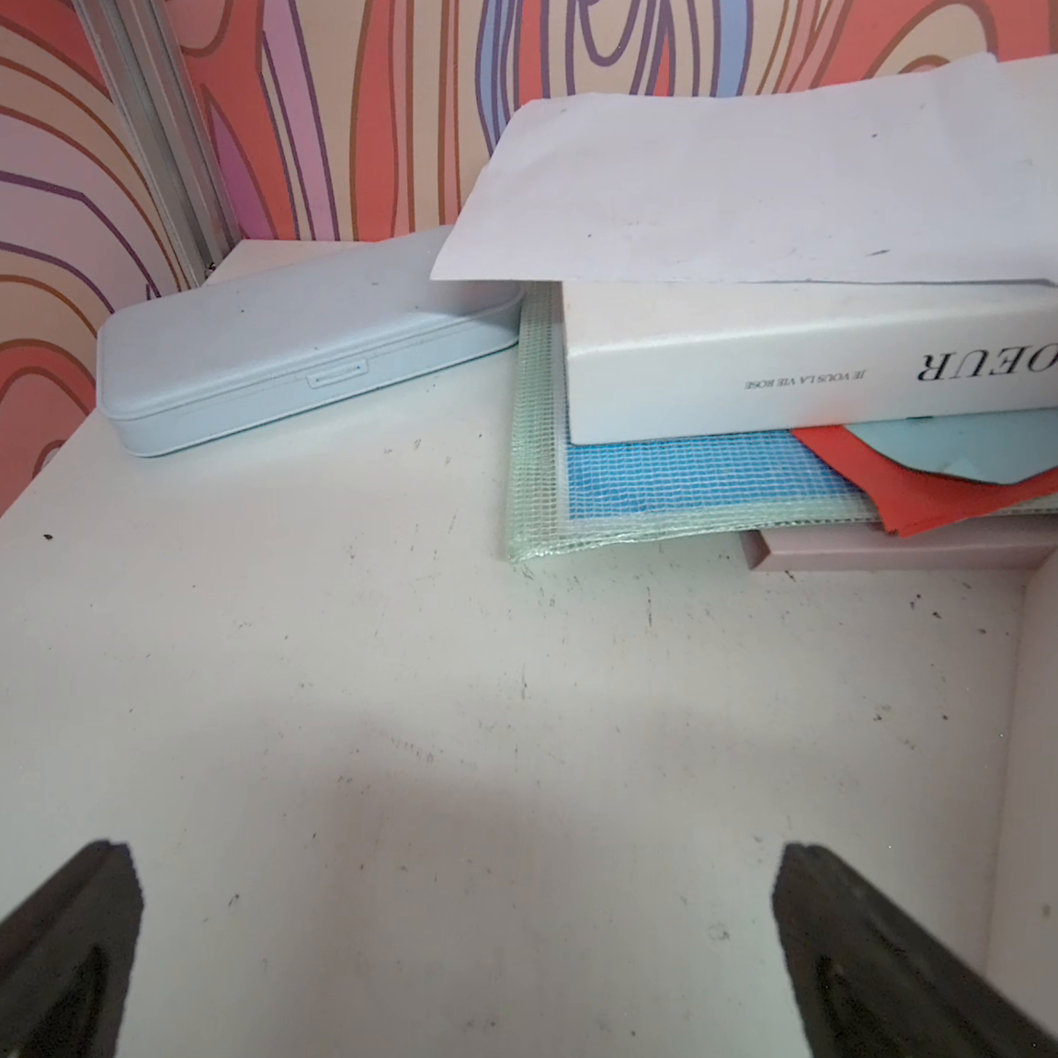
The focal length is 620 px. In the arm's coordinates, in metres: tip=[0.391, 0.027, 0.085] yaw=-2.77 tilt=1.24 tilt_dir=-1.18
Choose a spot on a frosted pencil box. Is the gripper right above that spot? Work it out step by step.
Frosted pencil box: pixel (306, 346)
Where the gripper would land: (501, 985)
Offset right in the picture ~ -0.081 m
Offset up in the picture ~ 0.217 m
Picture right, in the arm's axes = (cos(yaw), sin(yaw)) = (cos(-2.77), sin(-2.77)) = (-0.932, -0.363)
Picture up, in the arm's axes = (-sin(yaw), cos(yaw)) = (0.363, -0.932)
Move = offset right * picture right + offset up * picture up = -0.081 * (-0.932, -0.363) + 0.217 * (0.363, -0.932) = (0.154, -0.173) m
Target = tip + move = (0.391, 0.027) + (0.154, -0.173) = (0.545, -0.146) m
Length of the move = sqrt(0.154**2 + (-0.173)**2) = 0.232 m
Lined up (within 0.02 m)? 0.232 >= 0.02, so no
